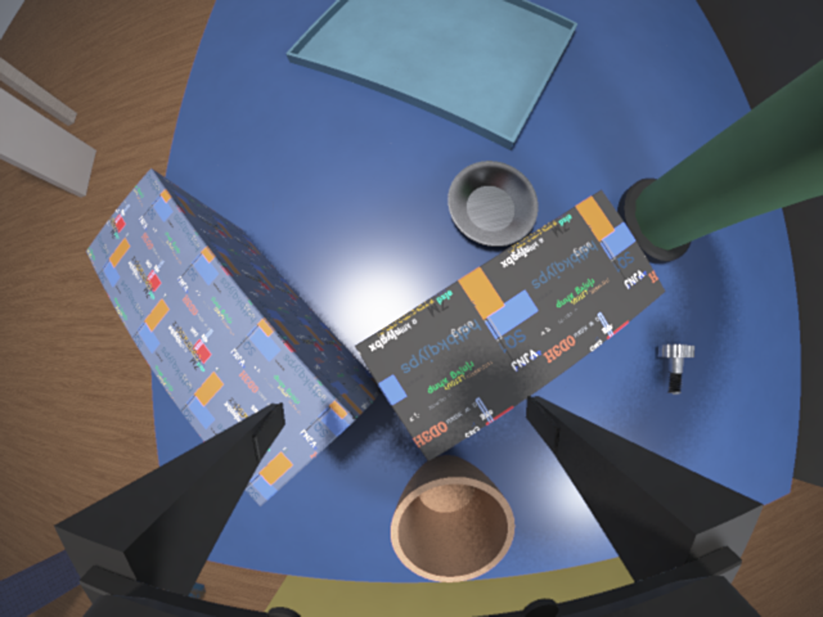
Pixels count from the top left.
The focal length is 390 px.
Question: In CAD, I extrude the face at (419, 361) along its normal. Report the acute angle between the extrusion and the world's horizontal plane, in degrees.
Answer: 90°.

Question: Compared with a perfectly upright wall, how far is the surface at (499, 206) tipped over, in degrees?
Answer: 90°.

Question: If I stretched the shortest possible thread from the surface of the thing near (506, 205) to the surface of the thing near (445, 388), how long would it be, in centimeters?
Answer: 0.8 centimetres.

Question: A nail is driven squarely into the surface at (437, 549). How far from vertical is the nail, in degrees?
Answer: 84°.

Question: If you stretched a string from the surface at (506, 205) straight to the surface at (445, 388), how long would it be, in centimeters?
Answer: 19.2 centimetres.

